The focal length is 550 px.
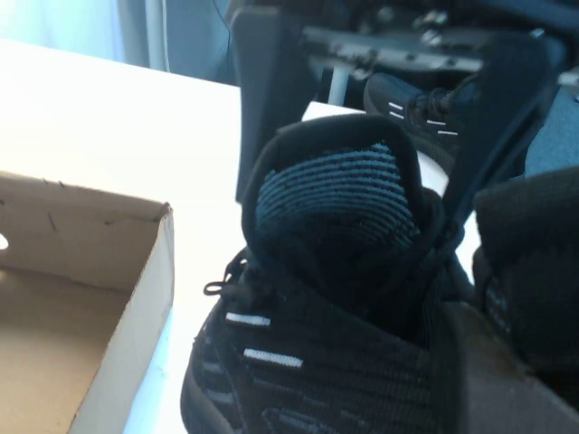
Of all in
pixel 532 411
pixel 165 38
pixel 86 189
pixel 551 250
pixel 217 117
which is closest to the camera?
pixel 532 411

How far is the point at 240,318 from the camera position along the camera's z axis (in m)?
0.15

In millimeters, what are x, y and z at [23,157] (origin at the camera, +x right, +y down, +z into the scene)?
(-304, -83, 640)

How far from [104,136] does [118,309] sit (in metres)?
0.28

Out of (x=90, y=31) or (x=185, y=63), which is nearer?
(x=90, y=31)

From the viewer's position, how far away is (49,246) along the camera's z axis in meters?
0.48

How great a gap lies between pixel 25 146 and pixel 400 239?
610mm

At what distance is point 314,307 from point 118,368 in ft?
0.83

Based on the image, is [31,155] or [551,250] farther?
[31,155]

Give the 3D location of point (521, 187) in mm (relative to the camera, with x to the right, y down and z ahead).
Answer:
(41, -7, 97)

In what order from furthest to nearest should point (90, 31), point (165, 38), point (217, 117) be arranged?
1. point (165, 38)
2. point (90, 31)
3. point (217, 117)

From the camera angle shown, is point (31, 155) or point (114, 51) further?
point (114, 51)

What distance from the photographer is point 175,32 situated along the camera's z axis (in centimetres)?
143.3

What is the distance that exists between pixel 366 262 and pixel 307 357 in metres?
0.04

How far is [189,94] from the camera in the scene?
76.3 cm

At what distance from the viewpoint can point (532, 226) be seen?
0.308 ft

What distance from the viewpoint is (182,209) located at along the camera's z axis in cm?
60.4

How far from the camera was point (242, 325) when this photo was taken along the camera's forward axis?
150 mm

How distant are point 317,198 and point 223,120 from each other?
60.2 centimetres

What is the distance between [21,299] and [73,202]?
0.390 ft

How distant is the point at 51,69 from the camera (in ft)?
2.55

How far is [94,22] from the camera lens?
1.18m

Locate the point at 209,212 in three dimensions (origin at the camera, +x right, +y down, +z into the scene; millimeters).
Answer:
(-85, -18, 603)
